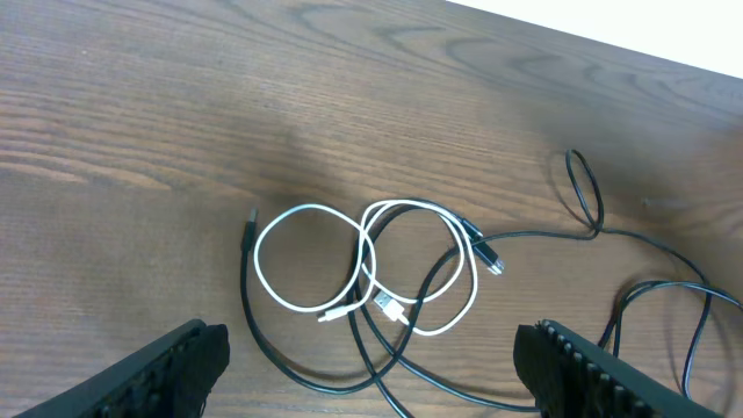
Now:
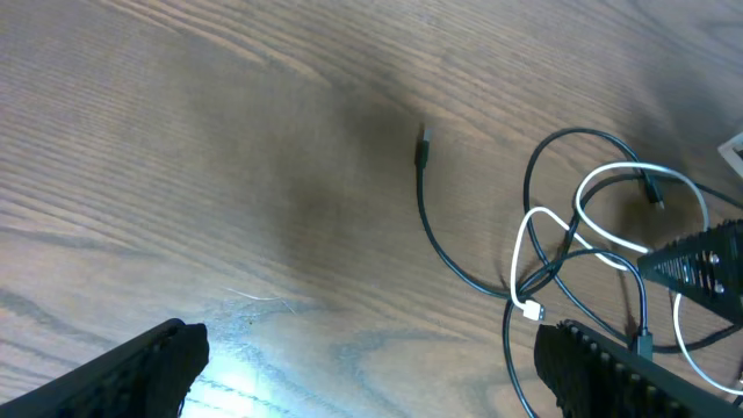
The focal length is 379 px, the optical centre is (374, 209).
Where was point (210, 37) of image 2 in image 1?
[13, 167]
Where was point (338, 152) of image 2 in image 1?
[189, 257]
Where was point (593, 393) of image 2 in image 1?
on the gripper
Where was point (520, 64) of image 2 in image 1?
[364, 126]
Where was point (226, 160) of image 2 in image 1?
[51, 301]
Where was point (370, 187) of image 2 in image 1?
[233, 284]
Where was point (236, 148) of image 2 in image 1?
[62, 283]
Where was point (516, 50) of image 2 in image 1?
[356, 114]
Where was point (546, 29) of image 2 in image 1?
[380, 90]
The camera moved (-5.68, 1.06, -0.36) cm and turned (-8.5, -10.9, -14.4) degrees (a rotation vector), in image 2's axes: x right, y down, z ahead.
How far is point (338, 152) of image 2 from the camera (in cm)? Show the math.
Same point in image 1: (189, 257)
Lens distortion: small
Without the rotation = (189, 257) rotated by (8.5, 10.9, 14.4) degrees = (272, 164)
Parallax in x = 272 − 338 = -66 px
Pixels from centre = 272 − 374 = -102 px
Depth = (focal length × move right − pixels from centre × move ahead) / parallax = (379 × (-5.68) − (-102) × (-0.36)) / (-66) = (-2152.72 − 36.72) / (-66) = -2189.44 / (-66) = 33.2 cm
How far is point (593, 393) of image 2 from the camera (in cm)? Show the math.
Same point in image 1: it moves with the camera, so can't triangulate
Depth ≈ 7.5 cm
